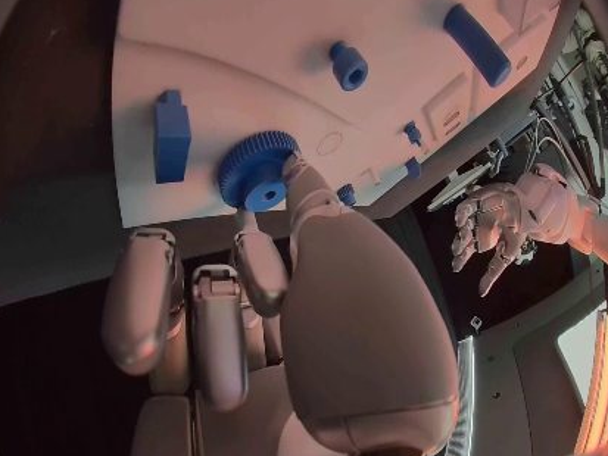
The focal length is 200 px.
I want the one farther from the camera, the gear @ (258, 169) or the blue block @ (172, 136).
gear
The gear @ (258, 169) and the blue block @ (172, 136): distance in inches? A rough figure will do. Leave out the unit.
2
